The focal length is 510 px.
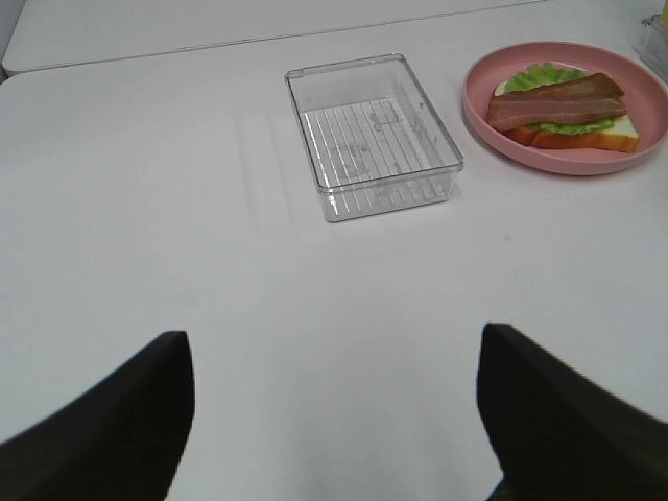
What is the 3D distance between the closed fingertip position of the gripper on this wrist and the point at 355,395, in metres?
0.264

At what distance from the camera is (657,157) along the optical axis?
1.718 feet

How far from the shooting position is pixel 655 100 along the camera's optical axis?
54.5 cm

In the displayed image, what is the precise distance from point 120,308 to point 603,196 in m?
0.444

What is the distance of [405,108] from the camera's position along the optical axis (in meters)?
0.576

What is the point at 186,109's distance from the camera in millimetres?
599

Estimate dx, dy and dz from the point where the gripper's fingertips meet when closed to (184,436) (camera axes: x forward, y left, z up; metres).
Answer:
(-0.007, 0.032, -0.014)

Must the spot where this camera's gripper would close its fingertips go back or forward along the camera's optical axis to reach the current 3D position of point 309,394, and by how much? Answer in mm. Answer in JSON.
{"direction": "forward", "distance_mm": 250}

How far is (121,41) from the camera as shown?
700mm

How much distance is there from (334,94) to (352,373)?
0.331 meters

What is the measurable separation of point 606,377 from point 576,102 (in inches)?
11.26

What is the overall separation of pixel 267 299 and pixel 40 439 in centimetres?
35.1

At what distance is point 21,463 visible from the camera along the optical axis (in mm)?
68

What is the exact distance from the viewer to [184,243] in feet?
1.530

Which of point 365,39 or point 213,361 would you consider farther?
point 365,39

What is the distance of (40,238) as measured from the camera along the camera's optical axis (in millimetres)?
474

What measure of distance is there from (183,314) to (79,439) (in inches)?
13.98

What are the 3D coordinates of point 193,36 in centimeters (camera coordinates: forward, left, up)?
(70.6, 18.8, 26.1)

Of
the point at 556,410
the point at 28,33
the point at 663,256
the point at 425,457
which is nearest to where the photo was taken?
the point at 556,410

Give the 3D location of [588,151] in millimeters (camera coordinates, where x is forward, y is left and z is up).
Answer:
(523, -258, 76)

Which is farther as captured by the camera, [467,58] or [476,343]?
[467,58]

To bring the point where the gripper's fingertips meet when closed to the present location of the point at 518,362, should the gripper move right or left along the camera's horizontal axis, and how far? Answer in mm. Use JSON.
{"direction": "right", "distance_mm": 35}

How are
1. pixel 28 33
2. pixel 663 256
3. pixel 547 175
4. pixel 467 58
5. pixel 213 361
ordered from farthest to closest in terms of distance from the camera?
pixel 28 33 > pixel 467 58 > pixel 547 175 > pixel 663 256 > pixel 213 361

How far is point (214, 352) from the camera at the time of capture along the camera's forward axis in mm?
395

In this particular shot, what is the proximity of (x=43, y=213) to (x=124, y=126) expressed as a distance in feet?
0.451

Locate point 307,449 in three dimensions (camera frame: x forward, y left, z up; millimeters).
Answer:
(346, 16, -148)

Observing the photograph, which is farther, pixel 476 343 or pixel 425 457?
pixel 476 343
